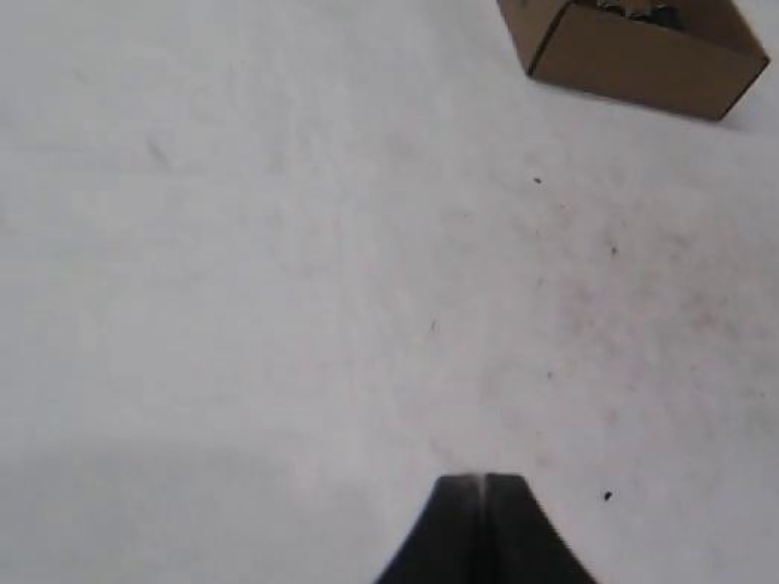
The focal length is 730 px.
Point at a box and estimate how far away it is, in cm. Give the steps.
Position in the image: (641, 57)
Edge pixels: (519, 60), (769, 60)
Span in the image = 769 - 519 = 250 px
True span ≈ 16.2 cm
Distance = focal length * true span / span in the image = 730 * 16.2 / 250 = 47.3 cm
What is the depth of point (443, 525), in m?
0.097
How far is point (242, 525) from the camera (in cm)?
22.4
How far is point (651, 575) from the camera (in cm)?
27.0
